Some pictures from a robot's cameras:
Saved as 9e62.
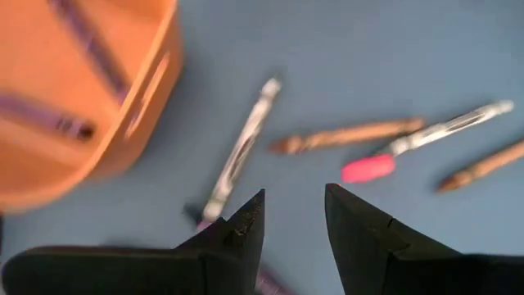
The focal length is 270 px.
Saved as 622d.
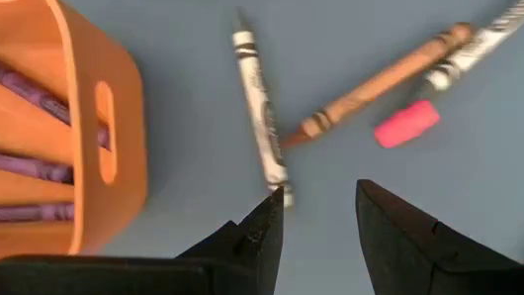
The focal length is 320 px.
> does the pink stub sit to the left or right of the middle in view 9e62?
right
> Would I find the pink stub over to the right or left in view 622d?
right
